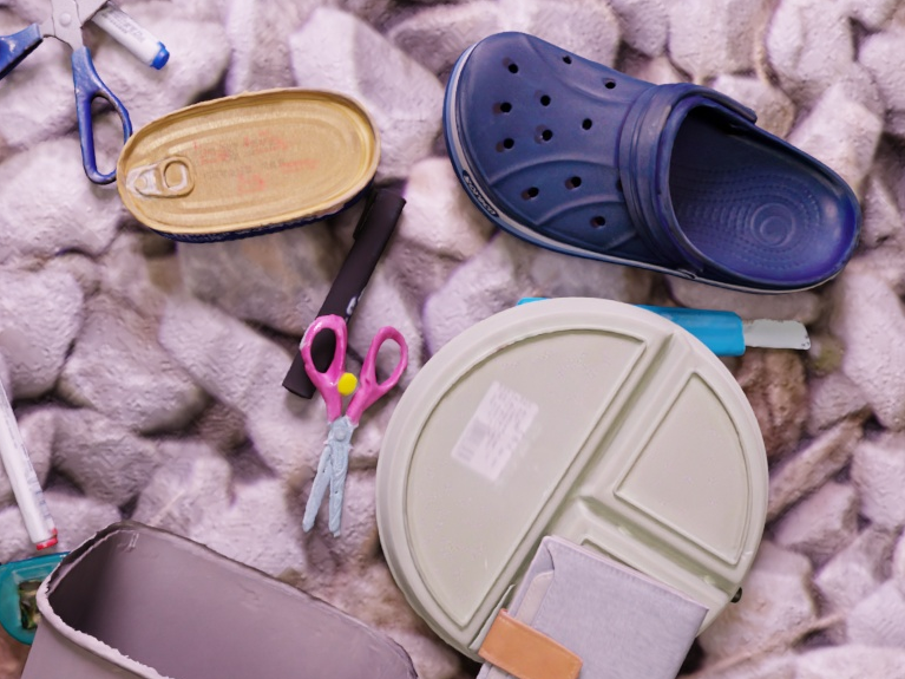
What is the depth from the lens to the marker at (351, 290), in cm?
63.8
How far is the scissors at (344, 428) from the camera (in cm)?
64.1
